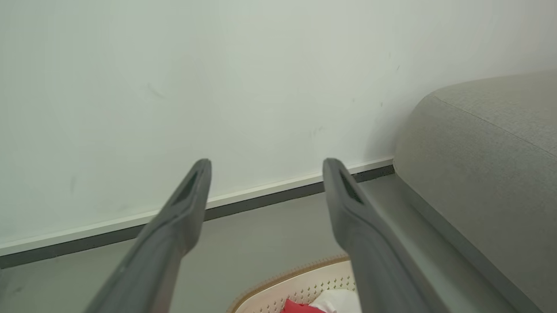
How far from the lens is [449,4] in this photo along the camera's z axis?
26.95 inches

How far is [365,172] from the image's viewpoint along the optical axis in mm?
852

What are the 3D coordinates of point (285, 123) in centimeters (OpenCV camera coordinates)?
(1.6, -7.9, 67.6)

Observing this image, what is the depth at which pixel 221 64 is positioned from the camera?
1.810 feet

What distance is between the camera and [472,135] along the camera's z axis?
54.4cm

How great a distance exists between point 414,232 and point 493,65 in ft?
1.869

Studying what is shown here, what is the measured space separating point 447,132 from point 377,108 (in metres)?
0.212

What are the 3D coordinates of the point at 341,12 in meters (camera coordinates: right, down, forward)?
(0.132, -0.303, 0.596)

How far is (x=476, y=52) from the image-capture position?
79.6 cm

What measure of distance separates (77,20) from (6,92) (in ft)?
0.569

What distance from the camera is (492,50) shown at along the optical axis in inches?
31.98

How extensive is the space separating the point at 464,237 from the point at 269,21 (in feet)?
1.909

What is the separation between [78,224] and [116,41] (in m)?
0.410

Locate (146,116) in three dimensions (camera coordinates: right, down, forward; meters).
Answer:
(-0.261, -0.079, 0.543)

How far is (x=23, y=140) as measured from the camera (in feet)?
1.554

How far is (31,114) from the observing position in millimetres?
461

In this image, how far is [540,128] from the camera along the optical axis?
18.75 inches

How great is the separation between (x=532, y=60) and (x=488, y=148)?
63.8 cm

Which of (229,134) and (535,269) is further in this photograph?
(229,134)

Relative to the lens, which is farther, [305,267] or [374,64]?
[374,64]

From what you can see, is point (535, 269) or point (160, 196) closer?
point (535, 269)
